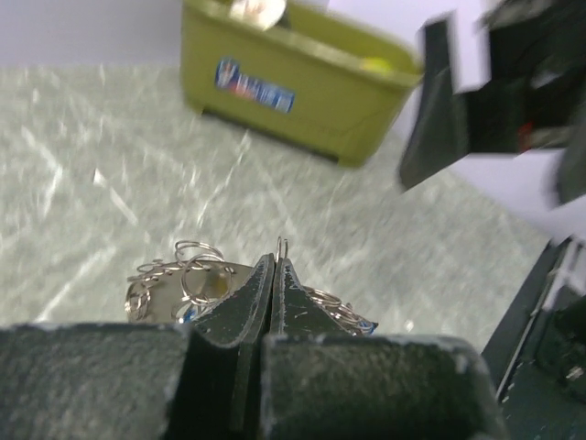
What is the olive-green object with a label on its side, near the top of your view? A plastic bin
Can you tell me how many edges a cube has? A cube has twelve edges.
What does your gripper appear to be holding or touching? A metal object with wire loops
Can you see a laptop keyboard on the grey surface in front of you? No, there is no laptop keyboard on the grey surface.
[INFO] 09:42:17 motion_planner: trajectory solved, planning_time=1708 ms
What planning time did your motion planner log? 1708 ms
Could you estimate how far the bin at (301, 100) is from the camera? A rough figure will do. 21 inches
